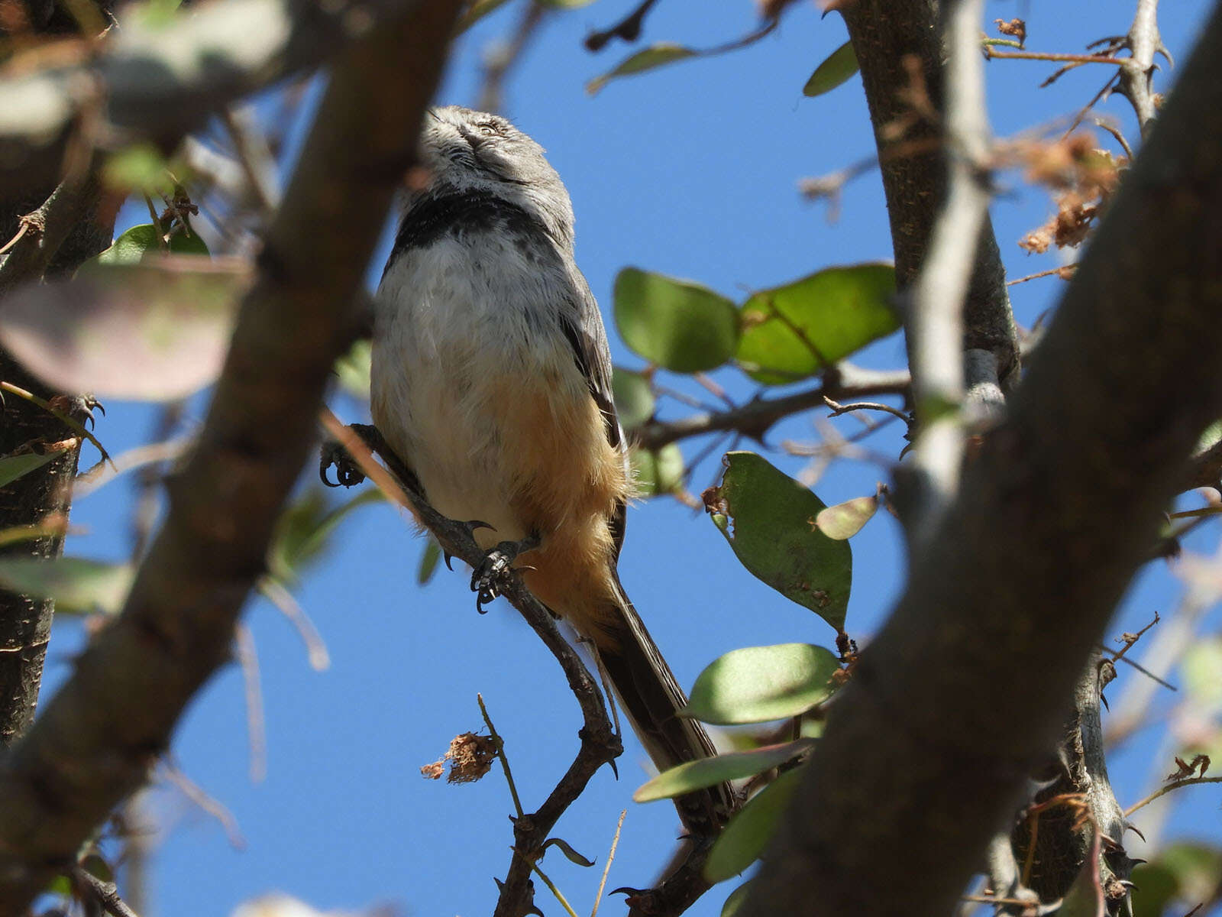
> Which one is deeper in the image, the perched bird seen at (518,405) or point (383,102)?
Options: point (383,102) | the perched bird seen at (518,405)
the perched bird seen at (518,405)
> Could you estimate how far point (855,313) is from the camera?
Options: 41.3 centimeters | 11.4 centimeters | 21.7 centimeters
21.7 centimeters
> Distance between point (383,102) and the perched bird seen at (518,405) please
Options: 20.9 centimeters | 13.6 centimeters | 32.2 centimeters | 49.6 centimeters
13.6 centimeters
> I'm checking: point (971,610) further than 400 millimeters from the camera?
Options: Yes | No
No
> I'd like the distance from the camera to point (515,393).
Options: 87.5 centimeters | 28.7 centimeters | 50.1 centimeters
28.7 centimeters
